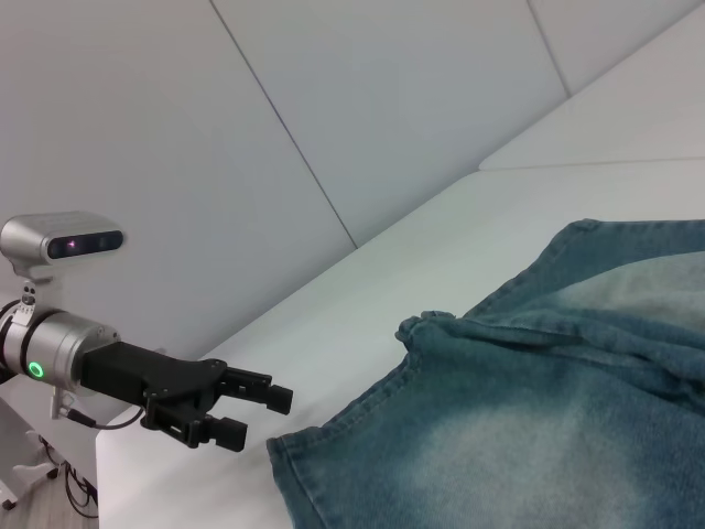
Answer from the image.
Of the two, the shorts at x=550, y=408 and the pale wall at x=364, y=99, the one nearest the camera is the shorts.
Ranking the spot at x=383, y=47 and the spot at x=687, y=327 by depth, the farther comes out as the spot at x=383, y=47.
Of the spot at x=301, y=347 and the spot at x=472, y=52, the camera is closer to the spot at x=301, y=347.
